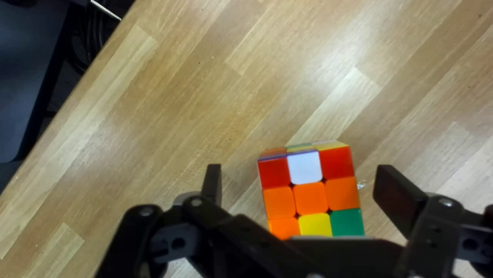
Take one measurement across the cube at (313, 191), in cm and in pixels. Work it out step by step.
True size ≈ 5.0 cm
Endpoints: (264, 200), (356, 185)
Apparent size = √((356 − 264)² + (200 − 185)²) = 93 px
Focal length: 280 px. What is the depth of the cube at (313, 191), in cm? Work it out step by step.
Distance from the camera = focal length × true size ÷ apparent size = 280 × 5.0 ÷ 93 = 15.1 cm
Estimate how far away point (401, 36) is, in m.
0.206
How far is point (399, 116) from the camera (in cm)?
21.0
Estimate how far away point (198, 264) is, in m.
0.111
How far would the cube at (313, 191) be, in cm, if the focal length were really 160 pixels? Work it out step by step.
Distance from the camera = focal length × true size ÷ apparent size = 160 × 5.0 ÷ 93 = 8.6 cm
